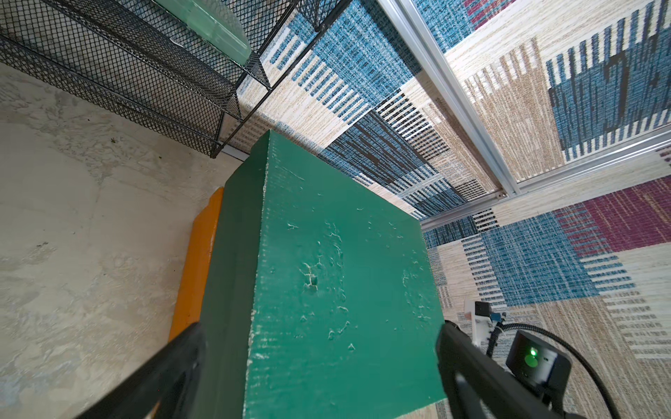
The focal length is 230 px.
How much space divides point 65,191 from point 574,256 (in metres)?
1.039

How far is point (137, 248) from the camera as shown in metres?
0.326

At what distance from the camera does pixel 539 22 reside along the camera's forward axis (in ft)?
1.127

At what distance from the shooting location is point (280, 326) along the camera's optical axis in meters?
0.181

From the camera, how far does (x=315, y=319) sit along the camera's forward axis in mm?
205

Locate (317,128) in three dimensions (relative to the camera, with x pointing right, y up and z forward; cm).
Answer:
(-1.5, 15.2, 50.8)

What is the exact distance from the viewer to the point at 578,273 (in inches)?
23.47

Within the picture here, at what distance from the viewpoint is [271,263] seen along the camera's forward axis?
0.643 ft

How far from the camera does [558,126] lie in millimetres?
518

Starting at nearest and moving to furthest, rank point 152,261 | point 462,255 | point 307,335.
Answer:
point 307,335 → point 152,261 → point 462,255

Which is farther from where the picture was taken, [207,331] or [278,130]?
[278,130]

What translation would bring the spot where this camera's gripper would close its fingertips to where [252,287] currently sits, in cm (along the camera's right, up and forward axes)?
(-5.6, -1.1, 8.7)

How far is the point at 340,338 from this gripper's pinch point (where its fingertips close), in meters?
0.138

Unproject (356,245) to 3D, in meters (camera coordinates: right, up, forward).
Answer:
(0.038, -0.048, 0.282)

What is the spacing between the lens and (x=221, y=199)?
31.3 cm

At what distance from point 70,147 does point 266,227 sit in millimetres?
328

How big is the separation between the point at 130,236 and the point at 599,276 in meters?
0.975

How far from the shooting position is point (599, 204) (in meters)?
0.604

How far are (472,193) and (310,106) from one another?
61.6 centimetres

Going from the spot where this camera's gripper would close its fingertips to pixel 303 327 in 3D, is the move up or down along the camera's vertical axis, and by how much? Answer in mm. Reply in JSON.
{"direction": "down", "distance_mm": 46}

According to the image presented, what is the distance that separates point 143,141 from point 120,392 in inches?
16.97

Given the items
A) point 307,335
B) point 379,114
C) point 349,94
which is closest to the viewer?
point 307,335

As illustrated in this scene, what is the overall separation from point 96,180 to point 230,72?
0.794 feet

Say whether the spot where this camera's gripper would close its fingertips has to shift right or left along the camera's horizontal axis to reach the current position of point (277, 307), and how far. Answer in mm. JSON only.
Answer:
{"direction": "left", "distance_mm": 37}

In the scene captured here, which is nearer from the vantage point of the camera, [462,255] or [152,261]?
[152,261]

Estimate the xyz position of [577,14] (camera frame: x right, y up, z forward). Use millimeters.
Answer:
(363, 252, 336)

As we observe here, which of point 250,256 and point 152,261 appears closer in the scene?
point 250,256
